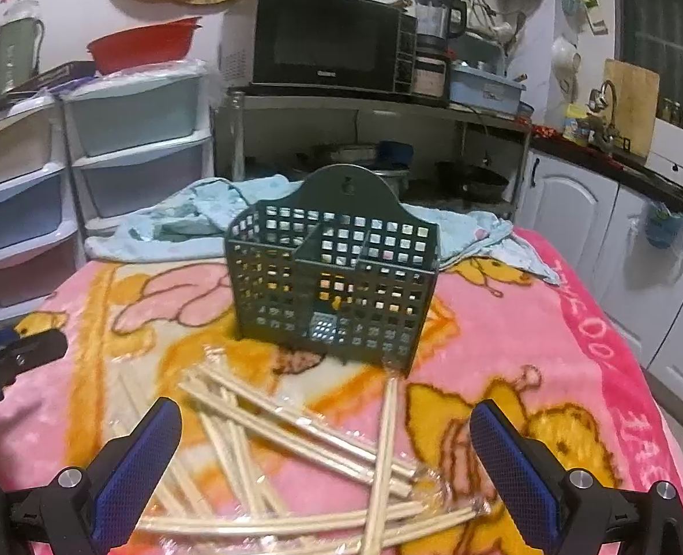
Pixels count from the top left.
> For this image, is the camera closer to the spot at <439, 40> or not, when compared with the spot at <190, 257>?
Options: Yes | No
No
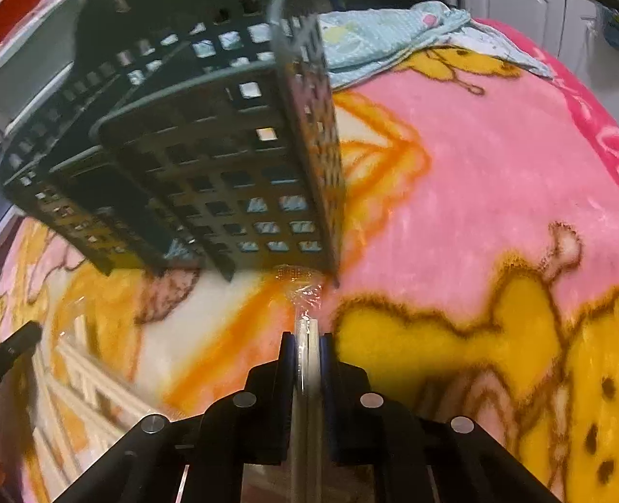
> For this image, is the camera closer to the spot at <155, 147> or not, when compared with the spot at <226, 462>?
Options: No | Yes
No
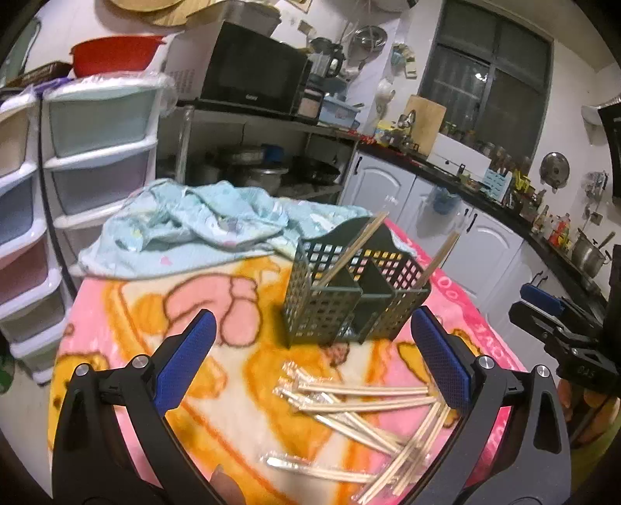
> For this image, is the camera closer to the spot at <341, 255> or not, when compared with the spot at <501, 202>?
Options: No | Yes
Yes
